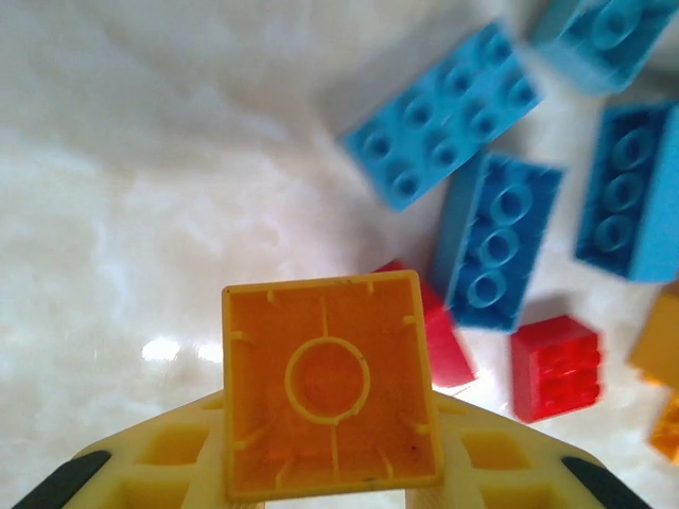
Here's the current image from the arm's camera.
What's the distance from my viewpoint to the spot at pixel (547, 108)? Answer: About 161 mm
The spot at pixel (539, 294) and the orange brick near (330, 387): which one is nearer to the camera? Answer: The orange brick near (330, 387)
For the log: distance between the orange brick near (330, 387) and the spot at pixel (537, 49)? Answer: About 142 mm
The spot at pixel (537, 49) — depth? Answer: About 146 mm
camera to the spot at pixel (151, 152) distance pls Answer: About 145 mm
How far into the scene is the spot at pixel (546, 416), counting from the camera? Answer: About 182 mm
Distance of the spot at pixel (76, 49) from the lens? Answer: About 133 mm
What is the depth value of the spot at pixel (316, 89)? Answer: About 147 mm
